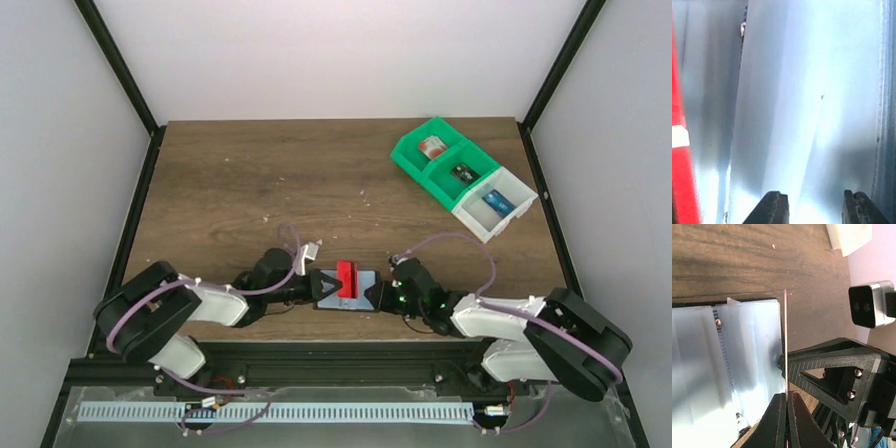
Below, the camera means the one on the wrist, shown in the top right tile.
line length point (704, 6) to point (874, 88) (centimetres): 8.5
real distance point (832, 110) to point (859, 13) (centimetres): 2.6
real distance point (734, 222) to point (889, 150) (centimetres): 6.9
